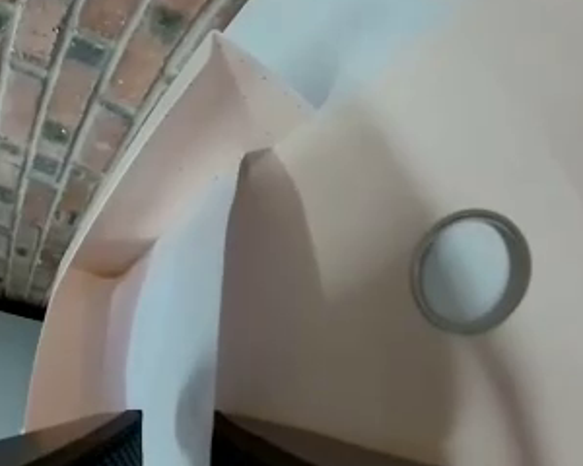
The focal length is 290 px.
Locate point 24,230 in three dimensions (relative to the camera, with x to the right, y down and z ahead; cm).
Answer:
(-49.6, -2.3, 40.7)

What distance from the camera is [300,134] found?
133mm

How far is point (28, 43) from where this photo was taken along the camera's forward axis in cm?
20.8

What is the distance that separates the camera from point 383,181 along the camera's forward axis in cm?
9.8

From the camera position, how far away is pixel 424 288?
7.8 cm

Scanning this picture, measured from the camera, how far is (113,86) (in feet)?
0.94

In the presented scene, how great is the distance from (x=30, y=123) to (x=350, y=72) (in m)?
0.39

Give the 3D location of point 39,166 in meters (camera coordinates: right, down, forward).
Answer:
(-0.353, -0.115, 0.324)

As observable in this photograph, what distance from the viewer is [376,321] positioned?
82 mm

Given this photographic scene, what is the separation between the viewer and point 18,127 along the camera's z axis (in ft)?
0.88

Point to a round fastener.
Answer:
(471, 272)

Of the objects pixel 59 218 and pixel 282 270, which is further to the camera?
pixel 59 218

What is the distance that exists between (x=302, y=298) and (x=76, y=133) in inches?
14.69

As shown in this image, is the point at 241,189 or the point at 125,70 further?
the point at 125,70

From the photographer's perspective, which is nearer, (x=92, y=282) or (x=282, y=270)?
(x=282, y=270)

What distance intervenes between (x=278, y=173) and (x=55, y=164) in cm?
38.3

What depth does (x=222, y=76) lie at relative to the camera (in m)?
0.10

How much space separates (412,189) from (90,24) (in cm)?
33.2
